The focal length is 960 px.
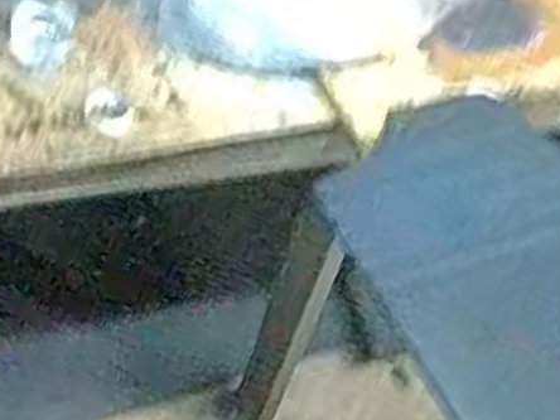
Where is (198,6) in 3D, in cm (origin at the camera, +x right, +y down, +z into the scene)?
(-8.5, -20.8, 97.2)

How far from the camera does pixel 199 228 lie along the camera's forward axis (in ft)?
5.47

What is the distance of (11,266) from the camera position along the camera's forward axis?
5.241ft

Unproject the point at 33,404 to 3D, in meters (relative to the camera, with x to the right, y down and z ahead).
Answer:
(-0.423, 0.332, 1.612)

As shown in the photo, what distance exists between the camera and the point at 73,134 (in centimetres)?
90.9

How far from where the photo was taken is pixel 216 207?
1.67 m

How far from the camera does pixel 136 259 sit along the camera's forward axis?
1659 millimetres

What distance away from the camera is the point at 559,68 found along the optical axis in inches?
43.21

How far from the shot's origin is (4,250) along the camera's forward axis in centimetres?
158.8

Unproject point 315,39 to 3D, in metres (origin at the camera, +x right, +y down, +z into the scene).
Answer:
(0.033, -0.176, 1.000)

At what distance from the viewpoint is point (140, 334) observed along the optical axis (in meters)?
1.66

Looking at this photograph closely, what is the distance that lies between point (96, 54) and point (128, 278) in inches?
29.69

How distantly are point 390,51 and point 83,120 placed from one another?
0.33m

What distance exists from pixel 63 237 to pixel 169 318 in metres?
0.23

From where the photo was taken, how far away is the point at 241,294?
1662mm

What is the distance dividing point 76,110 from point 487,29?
0.48 meters
